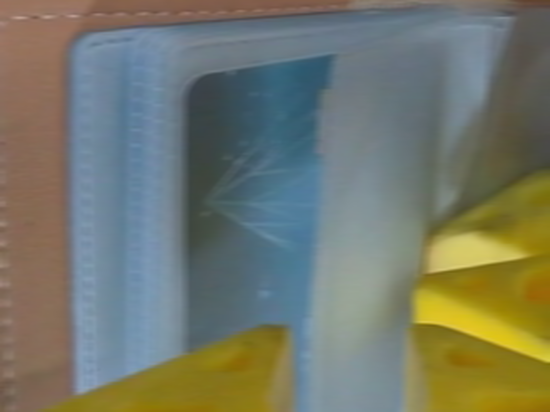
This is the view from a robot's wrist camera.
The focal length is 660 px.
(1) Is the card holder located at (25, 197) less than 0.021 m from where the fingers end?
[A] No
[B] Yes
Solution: A
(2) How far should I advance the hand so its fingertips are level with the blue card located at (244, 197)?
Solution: 0.016 m
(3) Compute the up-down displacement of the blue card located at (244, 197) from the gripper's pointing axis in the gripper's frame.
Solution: up 0.016 m
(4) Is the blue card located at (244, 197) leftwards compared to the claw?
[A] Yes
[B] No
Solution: A
